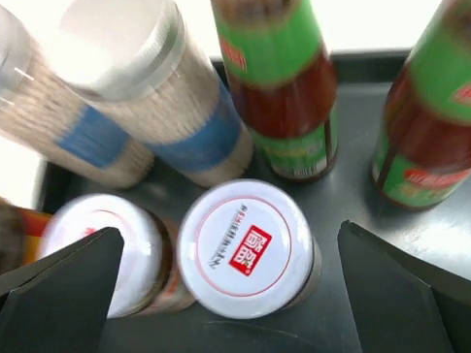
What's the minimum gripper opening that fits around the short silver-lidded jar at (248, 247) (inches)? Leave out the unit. 2.4
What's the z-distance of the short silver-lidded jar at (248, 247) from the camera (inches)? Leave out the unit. 6.7
